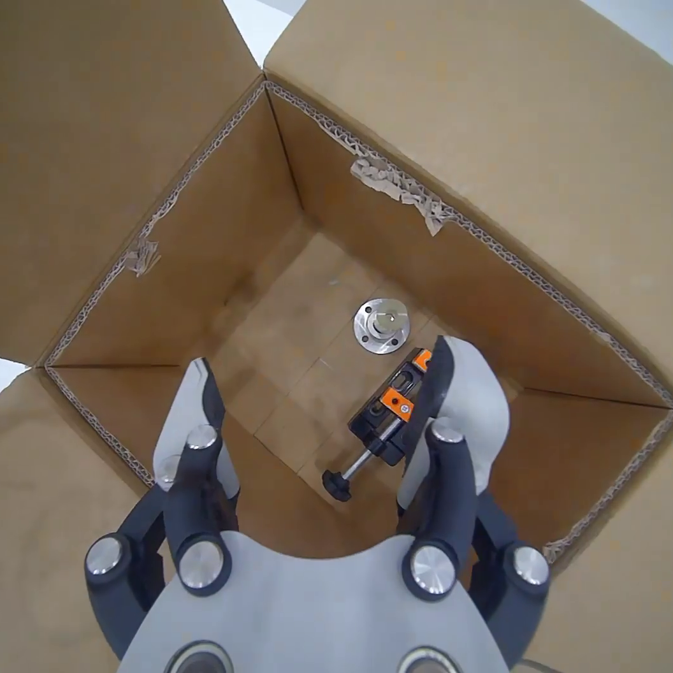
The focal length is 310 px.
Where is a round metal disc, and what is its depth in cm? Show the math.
Location: (382, 327)
Opposite edges: (353, 326), (410, 326)
Apparent span = 410 - 353 = 57 px
Real span ≈ 5.7 cm
Depth = focal length * real span / apparent span = 310 * 5.7 / 57 = 31.0 cm
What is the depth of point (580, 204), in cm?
15.0
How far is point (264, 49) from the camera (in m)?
0.362
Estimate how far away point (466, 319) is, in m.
0.269
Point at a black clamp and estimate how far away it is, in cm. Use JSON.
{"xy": [385, 414], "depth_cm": 29.2}
